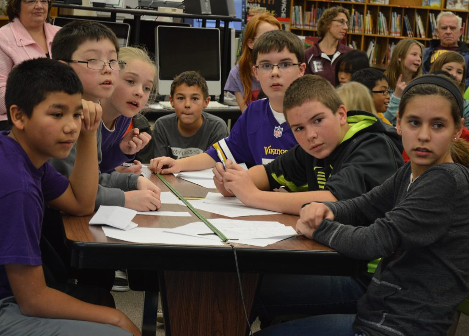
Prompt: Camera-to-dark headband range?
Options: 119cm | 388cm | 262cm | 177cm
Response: 262cm

